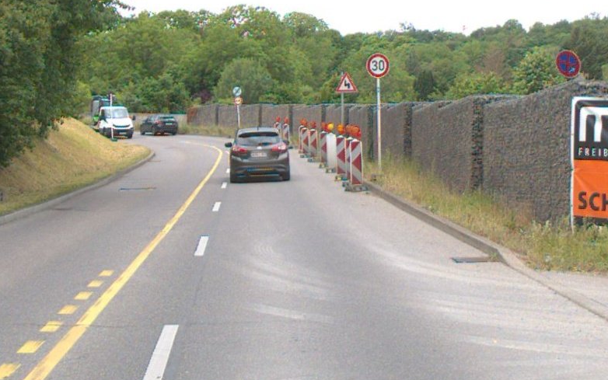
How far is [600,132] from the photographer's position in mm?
15479

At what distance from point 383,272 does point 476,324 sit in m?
3.80

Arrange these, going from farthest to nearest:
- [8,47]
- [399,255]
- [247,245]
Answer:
[8,47] → [247,245] → [399,255]

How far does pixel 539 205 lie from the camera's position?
59.2ft

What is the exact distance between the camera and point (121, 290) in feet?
41.7

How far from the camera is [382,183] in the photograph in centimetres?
3119

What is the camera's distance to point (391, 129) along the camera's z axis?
119 ft

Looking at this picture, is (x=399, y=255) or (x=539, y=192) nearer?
(x=399, y=255)

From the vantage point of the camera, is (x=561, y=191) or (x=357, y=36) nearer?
(x=561, y=191)

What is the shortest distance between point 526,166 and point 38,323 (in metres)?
9.99

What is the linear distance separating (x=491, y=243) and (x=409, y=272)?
7.25 feet

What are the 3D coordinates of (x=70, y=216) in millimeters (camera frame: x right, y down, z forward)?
(-4627, 503, 24799)

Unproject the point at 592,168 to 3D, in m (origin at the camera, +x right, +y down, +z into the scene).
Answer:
(3.55, -0.26, 15.61)

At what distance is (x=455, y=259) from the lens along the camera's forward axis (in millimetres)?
15357

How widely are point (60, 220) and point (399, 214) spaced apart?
20.8 feet

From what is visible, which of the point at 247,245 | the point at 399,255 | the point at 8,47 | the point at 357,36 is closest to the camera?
the point at 399,255

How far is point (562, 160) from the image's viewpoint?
16.5 m

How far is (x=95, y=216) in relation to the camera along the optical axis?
2450 centimetres

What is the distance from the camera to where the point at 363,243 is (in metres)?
17.6

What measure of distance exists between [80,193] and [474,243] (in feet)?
56.4

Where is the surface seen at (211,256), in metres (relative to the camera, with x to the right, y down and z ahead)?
(-1.19, 0.82, 16.21)

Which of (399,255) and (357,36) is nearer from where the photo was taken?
(399,255)

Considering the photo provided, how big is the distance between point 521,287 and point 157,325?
415 centimetres
